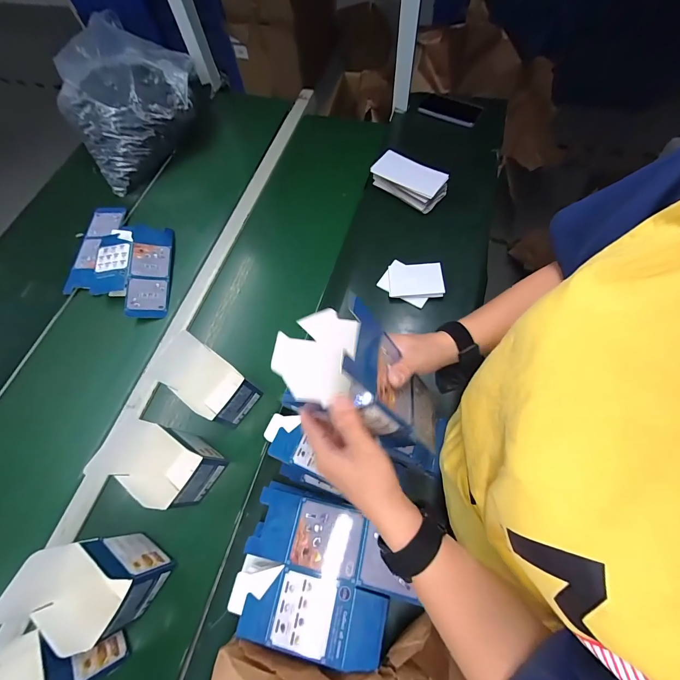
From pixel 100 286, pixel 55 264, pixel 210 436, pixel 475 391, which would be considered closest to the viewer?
pixel 475 391

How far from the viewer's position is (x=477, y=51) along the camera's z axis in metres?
1.121

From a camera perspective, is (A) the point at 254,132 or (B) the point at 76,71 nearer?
(B) the point at 76,71

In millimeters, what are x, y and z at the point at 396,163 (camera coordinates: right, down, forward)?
(125, -392, 721)

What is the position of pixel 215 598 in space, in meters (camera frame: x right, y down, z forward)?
(-0.181, 0.378, 0.475)

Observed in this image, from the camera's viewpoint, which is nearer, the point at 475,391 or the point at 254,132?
the point at 475,391

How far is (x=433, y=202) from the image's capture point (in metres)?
0.725

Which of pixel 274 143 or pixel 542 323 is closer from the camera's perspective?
pixel 542 323

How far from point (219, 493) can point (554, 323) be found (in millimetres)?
556

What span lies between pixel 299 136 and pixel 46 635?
38.41 inches

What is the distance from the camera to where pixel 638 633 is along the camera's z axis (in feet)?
0.493

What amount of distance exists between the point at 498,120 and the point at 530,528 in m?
0.962

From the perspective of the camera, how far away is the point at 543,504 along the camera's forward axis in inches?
7.81

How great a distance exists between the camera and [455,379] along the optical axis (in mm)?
413

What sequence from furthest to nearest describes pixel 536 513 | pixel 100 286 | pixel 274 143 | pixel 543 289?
pixel 274 143 > pixel 100 286 > pixel 543 289 > pixel 536 513

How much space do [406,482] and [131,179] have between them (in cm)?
91.8

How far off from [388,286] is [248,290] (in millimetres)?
300

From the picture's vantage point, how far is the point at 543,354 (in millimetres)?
230

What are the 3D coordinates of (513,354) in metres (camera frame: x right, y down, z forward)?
(0.144, 0.012, 0.269)

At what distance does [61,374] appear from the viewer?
2.048 ft

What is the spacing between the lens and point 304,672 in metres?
0.360

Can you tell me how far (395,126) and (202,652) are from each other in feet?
3.659

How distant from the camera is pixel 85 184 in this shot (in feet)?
2.598
